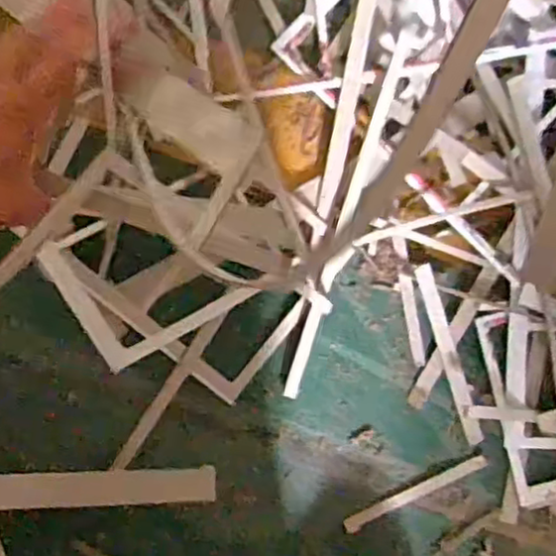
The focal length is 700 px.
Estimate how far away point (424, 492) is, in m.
0.560
